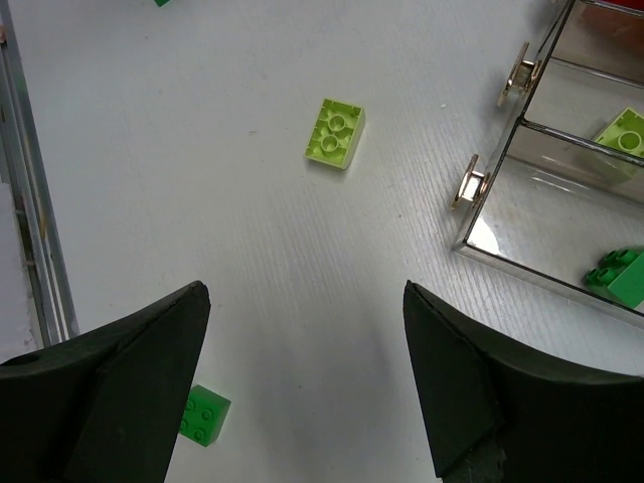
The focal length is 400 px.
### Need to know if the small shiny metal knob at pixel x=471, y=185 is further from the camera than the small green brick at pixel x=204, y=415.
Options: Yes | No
No

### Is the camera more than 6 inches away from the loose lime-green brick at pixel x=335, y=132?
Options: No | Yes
Yes

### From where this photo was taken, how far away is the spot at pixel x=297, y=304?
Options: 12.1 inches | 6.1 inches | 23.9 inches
12.1 inches

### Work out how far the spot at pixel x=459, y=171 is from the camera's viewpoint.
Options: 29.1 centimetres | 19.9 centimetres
29.1 centimetres

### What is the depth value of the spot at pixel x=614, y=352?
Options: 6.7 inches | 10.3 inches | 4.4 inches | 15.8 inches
10.3 inches

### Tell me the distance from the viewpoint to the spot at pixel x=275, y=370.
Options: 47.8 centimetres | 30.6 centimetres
30.6 centimetres

